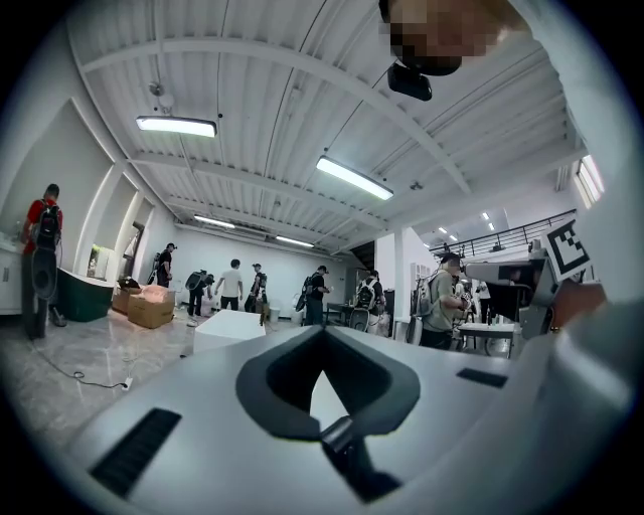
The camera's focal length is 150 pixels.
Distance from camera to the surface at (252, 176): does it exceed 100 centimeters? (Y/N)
Y.
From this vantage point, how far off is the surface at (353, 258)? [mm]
5023 millimeters.
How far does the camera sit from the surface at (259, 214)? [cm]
375.4 centimeters.
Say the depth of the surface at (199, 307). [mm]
3107 millimeters.
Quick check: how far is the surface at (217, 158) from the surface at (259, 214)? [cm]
190.1 centimeters.
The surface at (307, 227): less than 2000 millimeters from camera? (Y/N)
N.
